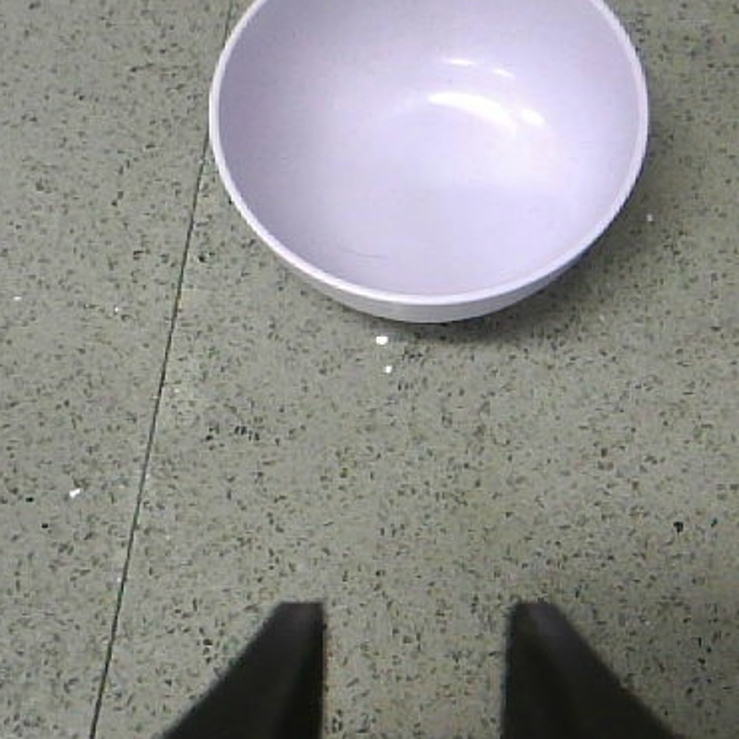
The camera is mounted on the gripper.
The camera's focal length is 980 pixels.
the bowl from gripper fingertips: 27 cm
